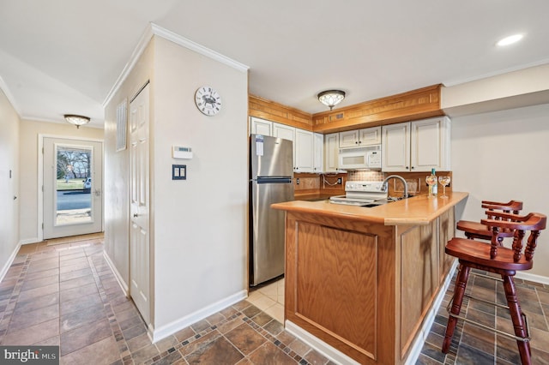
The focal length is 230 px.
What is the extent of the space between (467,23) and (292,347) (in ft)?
9.25

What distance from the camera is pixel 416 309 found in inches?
65.1

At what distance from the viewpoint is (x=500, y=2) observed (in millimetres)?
1538

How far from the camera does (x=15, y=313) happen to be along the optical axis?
216cm

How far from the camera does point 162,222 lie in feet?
5.98

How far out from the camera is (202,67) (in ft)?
6.76

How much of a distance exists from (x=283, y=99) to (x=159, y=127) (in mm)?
2077

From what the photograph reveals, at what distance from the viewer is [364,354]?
1443mm

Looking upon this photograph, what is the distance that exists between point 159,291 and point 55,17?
7.21ft

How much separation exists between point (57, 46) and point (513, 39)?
3999 mm

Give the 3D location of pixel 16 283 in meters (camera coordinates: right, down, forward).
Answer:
(-3.13, 1.23, 2.76)

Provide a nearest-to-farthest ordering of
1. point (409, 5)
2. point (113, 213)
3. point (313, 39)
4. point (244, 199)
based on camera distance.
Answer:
point (409, 5), point (313, 39), point (244, 199), point (113, 213)

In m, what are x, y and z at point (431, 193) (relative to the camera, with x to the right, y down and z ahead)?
(1.88, 0.13, 2.71)

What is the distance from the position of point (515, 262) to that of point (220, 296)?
227 cm

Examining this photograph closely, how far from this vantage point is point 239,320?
2057 millimetres

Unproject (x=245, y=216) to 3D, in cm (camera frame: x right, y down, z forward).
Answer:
(-31, 36, 243)

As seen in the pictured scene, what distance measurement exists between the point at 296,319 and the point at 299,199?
93.5 inches

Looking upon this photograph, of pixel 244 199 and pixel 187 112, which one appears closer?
pixel 187 112

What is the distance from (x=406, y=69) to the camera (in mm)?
2459

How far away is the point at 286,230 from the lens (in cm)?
189

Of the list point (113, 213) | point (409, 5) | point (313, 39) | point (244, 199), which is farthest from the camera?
point (113, 213)

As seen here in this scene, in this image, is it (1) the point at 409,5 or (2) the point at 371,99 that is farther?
(2) the point at 371,99

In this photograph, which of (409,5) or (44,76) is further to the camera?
(44,76)
